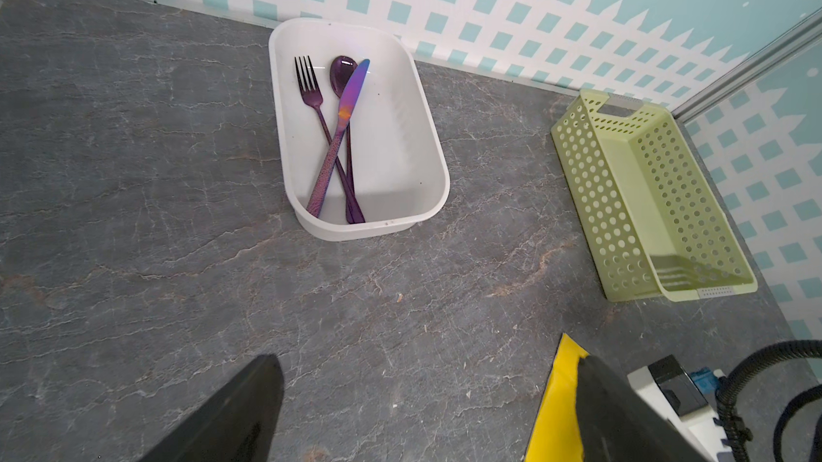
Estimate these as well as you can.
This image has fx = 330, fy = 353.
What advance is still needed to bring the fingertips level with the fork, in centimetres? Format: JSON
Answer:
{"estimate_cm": 35.8}
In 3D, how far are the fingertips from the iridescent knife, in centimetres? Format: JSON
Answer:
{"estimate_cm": 36.4}
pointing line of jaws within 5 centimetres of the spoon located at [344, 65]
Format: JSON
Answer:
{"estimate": false}
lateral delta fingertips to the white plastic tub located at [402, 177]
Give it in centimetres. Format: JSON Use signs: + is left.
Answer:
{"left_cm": 2.5}
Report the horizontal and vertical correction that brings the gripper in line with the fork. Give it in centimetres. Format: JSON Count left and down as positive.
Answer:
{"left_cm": 14.1, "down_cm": -1.5}
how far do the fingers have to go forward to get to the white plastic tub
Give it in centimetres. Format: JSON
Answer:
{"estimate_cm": 31.0}
